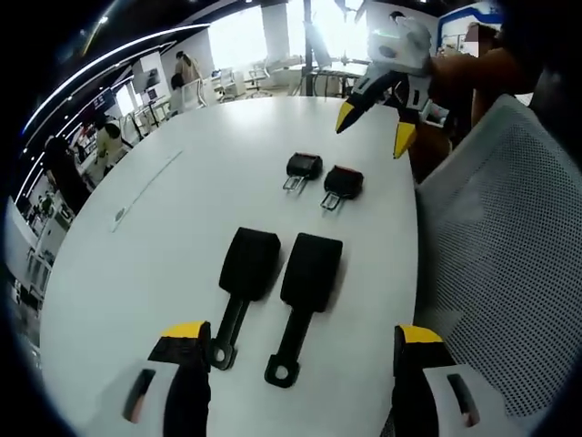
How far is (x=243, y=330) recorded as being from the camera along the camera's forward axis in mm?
170

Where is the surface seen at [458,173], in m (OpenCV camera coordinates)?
(0.216, -0.081, 0.188)

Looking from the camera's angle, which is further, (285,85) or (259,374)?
(285,85)

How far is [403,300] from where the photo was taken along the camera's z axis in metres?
0.175

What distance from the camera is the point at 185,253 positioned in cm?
22.6

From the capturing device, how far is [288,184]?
284mm

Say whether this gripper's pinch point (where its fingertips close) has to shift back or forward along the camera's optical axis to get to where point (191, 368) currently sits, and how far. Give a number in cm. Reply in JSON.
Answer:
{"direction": "back", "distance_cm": 6.2}

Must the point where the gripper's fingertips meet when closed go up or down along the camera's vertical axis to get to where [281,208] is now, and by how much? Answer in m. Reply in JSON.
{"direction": "up", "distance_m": 0.090}

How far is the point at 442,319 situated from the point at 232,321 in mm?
222

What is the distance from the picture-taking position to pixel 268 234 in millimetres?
201

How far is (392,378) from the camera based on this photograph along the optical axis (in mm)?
130

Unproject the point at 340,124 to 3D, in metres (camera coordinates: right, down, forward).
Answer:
(0.052, -0.140, 0.218)

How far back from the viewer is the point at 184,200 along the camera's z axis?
28.8 cm

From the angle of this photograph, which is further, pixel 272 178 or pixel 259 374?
pixel 272 178

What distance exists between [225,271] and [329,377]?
0.145 meters

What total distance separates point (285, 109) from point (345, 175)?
39.3cm

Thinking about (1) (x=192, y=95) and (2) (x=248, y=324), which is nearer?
(2) (x=248, y=324)

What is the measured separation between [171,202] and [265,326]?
0.275 m

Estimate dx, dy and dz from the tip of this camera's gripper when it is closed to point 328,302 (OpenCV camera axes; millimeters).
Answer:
(24, 12, 67)

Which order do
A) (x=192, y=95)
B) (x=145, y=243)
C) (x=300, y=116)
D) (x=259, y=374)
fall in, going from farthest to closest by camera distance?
(x=192, y=95) > (x=300, y=116) > (x=145, y=243) > (x=259, y=374)

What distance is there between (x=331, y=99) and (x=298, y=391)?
76.1cm

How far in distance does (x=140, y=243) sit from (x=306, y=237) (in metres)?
0.281

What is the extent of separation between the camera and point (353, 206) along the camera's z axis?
0.831 feet

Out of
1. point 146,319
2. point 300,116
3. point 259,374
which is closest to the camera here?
point 259,374

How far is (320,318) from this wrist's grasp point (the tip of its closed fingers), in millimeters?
66

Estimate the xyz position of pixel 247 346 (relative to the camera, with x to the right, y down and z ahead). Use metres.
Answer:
(-0.052, 0.111, 0.160)

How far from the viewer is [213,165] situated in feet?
1.116
